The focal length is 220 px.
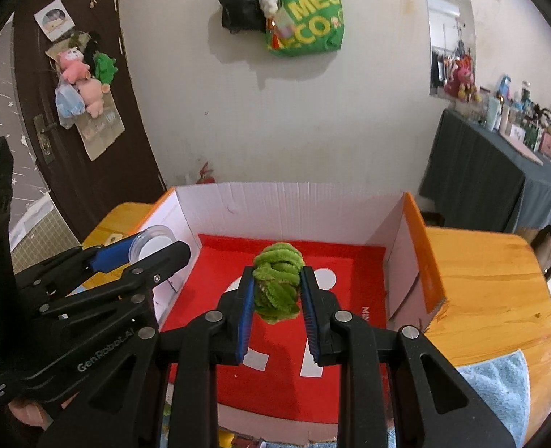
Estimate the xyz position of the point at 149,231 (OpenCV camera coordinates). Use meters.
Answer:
(-0.100, 0.007, 0.157)

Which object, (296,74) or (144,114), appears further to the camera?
(144,114)

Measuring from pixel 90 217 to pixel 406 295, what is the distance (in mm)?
1405

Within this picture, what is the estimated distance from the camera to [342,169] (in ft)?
3.932

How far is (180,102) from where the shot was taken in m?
1.114

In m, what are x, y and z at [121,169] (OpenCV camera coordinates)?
(-0.986, -0.343, 1.149)

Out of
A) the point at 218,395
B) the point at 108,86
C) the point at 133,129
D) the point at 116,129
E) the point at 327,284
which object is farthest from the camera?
the point at 133,129

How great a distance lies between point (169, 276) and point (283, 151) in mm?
1178

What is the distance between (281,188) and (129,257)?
167mm

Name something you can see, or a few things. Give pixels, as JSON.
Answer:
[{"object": "blue towel", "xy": [495, 387]}]

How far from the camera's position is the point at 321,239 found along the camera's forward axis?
0.269 meters

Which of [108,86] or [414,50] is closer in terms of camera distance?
[414,50]

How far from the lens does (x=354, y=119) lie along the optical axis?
990 millimetres

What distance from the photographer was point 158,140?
1.336m

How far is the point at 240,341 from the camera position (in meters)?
0.068

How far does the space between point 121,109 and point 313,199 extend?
147.2 centimetres

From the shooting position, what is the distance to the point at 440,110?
2.640ft

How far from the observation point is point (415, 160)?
3.398 feet
